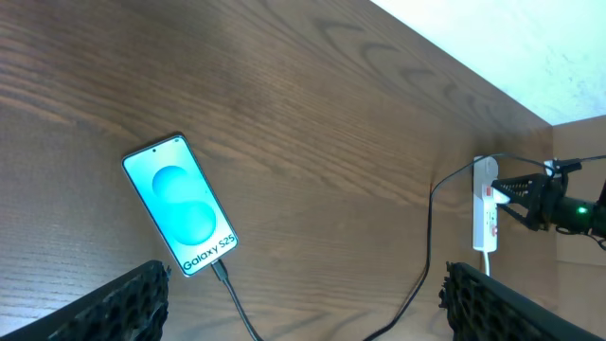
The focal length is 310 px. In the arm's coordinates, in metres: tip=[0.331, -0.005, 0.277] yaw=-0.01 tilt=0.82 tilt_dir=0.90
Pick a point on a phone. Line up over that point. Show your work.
Phone: pixel (163, 170)
Spot straight below the gripper: (158, 235)
Gap right in the image ≈ -0.003 m
Gap up in the image ≈ 0.070 m
Image right, in the arm's axes = (cos(yaw), sin(yaw)) = (cos(-0.01), sin(-0.01)) = (1.000, -0.010)
Image up, in the arm's axes = (-sin(yaw), cos(yaw)) = (0.010, 1.000)
Move = gap right × image right + gap up × image up = -0.003 × (1.000, -0.010) + 0.070 × (0.010, 1.000) = (-0.002, 0.070) m
Target = tip + move = (0.331, -0.005) + (-0.002, 0.070) = (0.329, 0.065) m
Distance to move = √((-0.002)² + 0.070²) = 0.070 m
Lined up before the move (within 0.02 m)? 0.070 ≥ 0.02, so no
